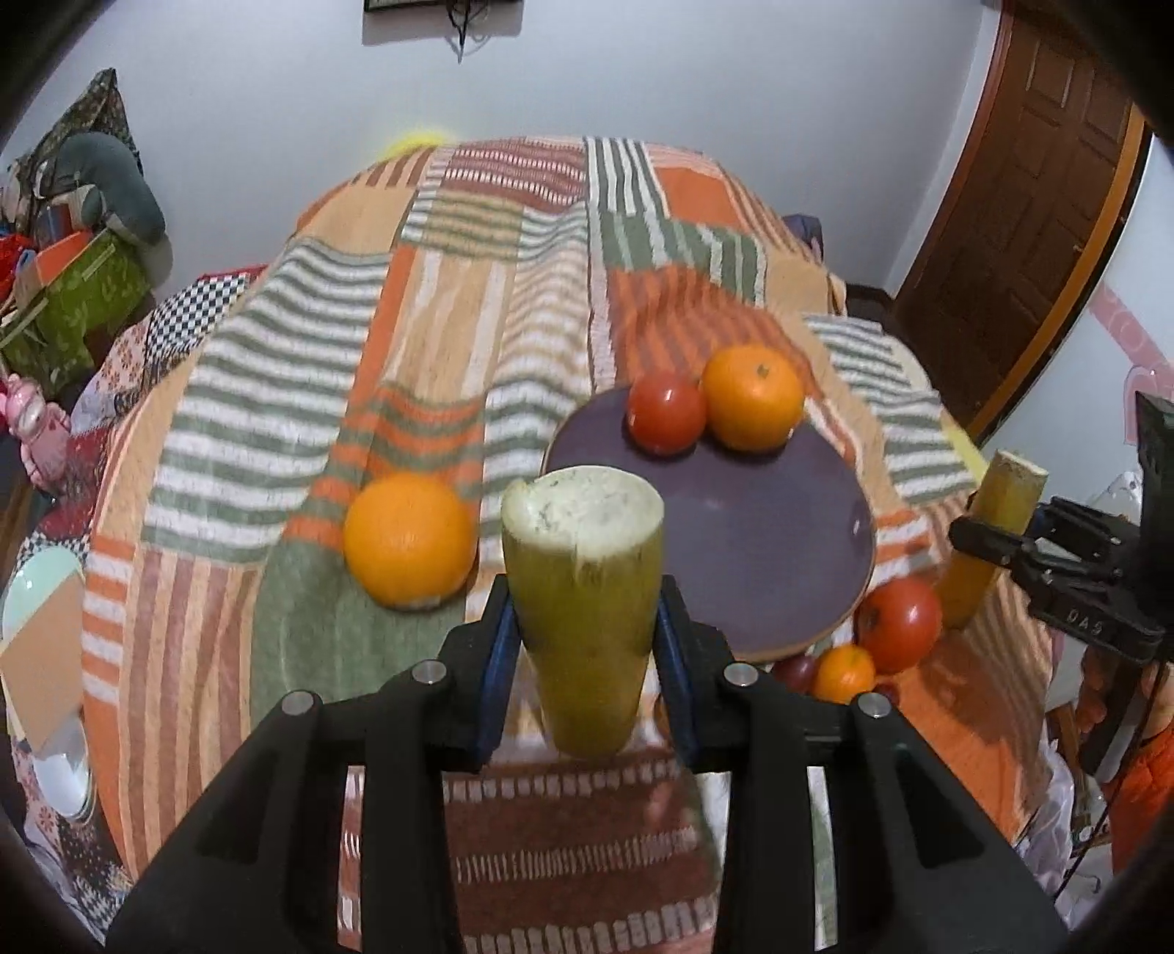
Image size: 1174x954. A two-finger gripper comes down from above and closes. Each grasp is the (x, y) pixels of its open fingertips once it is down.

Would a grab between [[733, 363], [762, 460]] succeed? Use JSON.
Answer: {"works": true}

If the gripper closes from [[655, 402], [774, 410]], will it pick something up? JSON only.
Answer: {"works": false, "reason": "too_narrow"}

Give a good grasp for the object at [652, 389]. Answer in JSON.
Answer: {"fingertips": [[690, 364], [751, 456]]}

